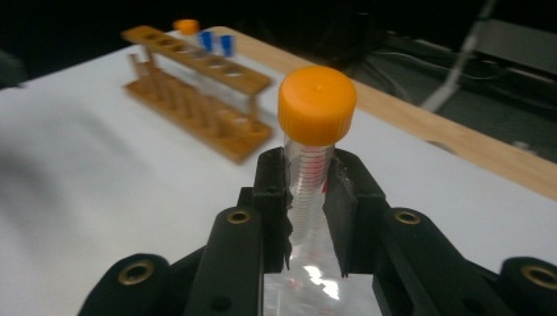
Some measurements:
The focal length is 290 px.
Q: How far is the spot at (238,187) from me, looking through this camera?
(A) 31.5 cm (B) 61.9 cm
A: A
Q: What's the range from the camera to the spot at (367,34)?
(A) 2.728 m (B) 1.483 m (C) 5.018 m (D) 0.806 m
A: B
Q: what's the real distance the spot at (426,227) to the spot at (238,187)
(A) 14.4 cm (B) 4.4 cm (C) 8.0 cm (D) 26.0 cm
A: D
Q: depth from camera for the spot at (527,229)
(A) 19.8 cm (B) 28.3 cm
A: B
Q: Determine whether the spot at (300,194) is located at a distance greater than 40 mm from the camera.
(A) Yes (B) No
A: A
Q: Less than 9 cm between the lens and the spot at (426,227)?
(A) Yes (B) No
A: A
